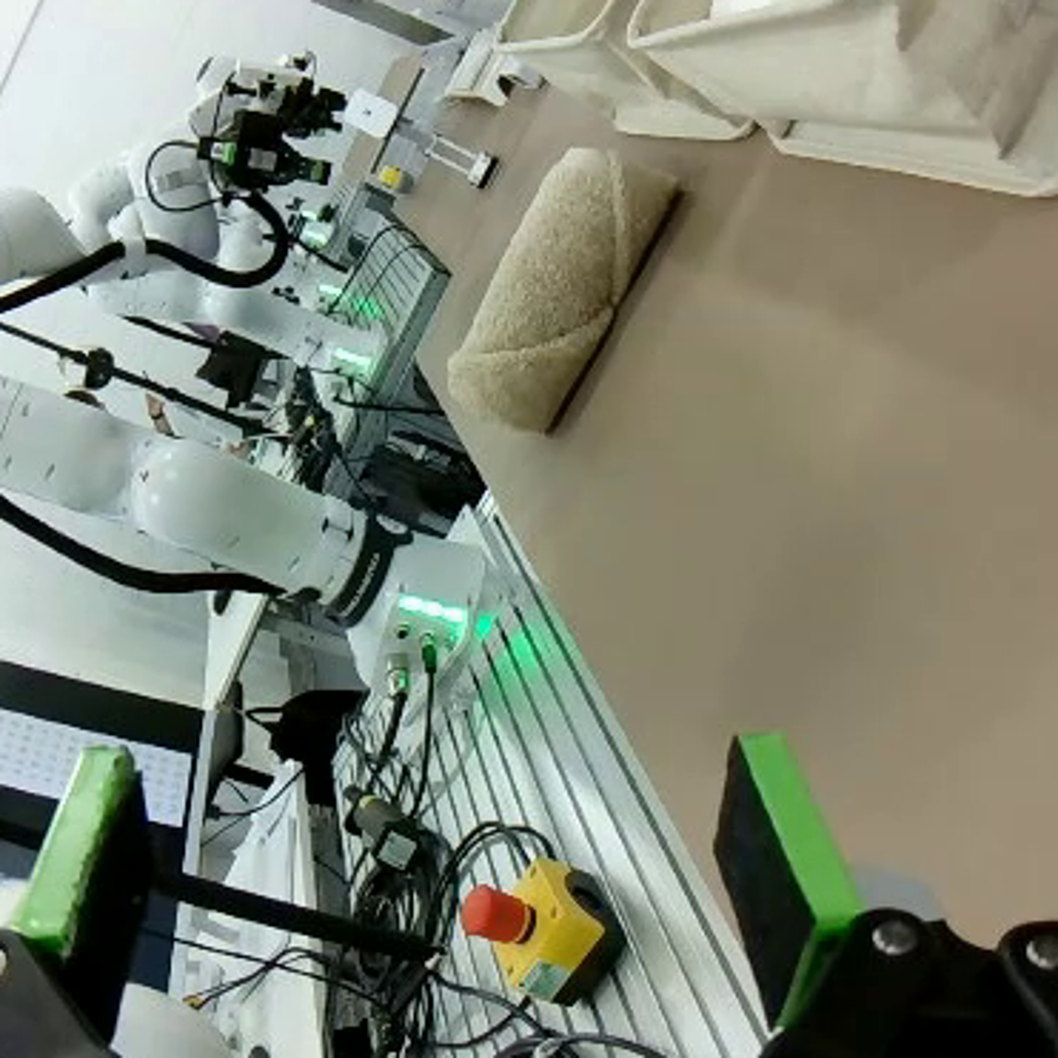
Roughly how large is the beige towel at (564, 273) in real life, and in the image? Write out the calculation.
Actual size ≈ 20.1 cm
Edge pixels: (490, 417), (622, 164)
Size in the image = √((622 − 490)² + (417 − 164)²) = 285 px
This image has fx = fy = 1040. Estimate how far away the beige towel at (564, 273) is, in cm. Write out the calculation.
Distance = focal length × actual size / size in the image = 1040 × 20.1 / 285 = 73.3 cm
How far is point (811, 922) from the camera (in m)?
0.099
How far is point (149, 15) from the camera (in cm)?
445.3
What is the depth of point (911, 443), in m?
0.408
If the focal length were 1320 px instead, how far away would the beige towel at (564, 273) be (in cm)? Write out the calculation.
Distance = focal length × actual size / size in the image = 1320 × 20.1 / 285 = 93.1 cm
